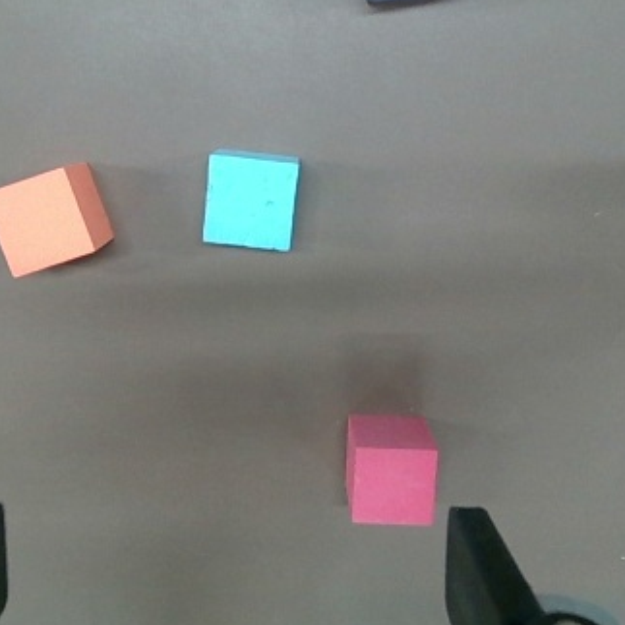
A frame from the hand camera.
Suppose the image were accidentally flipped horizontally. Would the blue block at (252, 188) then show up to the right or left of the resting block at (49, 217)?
left
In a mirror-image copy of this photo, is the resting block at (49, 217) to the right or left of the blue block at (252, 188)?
right
